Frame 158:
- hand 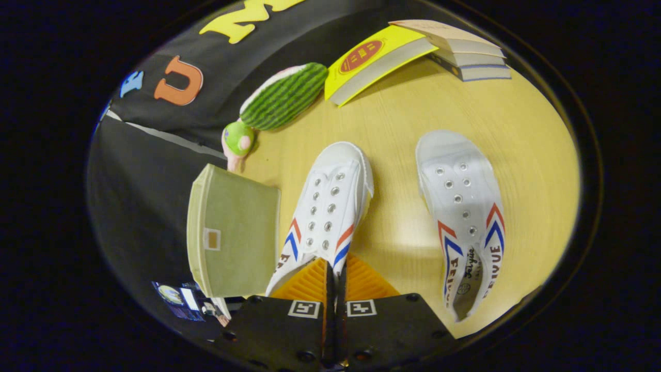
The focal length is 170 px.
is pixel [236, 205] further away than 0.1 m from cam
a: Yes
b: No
a: Yes
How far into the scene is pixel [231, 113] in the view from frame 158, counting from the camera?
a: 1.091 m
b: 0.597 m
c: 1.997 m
b: 0.597 m
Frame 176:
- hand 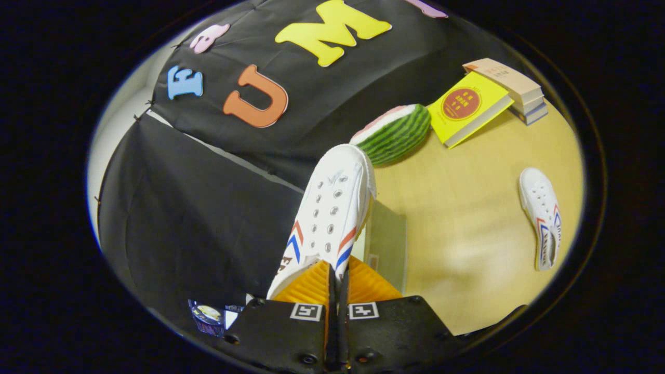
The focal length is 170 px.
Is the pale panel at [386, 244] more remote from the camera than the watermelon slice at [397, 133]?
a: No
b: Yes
a: No
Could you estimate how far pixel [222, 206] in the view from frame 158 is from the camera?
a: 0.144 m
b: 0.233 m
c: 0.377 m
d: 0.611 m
b: 0.233 m
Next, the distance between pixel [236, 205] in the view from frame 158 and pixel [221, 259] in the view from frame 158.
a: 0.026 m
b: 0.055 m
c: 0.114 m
c: 0.114 m
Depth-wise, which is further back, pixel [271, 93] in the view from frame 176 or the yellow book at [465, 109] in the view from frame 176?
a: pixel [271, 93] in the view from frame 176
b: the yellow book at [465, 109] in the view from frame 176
a: pixel [271, 93] in the view from frame 176
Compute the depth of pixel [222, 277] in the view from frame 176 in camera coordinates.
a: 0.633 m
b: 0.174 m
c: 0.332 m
a: 0.633 m
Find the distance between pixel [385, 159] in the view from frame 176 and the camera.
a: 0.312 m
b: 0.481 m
b: 0.481 m
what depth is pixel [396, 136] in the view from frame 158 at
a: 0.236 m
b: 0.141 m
a: 0.236 m
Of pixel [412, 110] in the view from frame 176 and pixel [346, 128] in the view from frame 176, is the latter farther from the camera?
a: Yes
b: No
a: Yes
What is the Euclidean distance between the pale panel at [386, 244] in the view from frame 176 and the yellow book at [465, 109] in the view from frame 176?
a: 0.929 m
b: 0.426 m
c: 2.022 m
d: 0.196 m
b: 0.426 m
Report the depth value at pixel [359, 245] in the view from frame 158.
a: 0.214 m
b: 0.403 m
a: 0.214 m
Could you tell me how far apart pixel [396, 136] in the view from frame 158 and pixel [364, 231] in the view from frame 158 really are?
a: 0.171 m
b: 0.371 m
a: 0.171 m
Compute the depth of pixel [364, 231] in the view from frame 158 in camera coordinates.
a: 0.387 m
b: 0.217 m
b: 0.217 m
